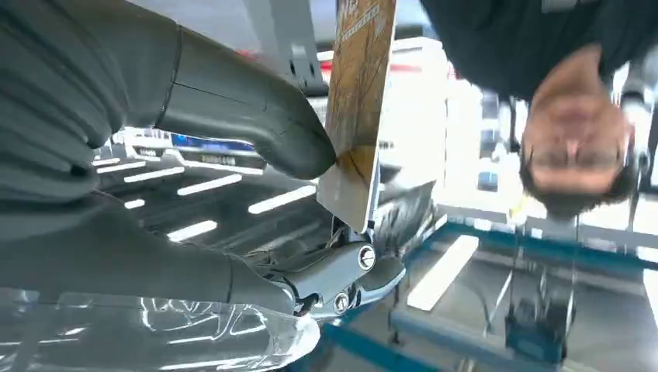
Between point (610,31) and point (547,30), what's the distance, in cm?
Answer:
The vector from point (610,31) to point (547,30) has a length of 11.9 centimetres.
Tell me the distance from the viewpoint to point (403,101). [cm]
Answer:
Looking through the camera, point (403,101) is about 558.4 centimetres away.
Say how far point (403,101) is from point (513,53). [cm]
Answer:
Straight-line distance, point (403,101) to point (513,53): 509.0 centimetres.
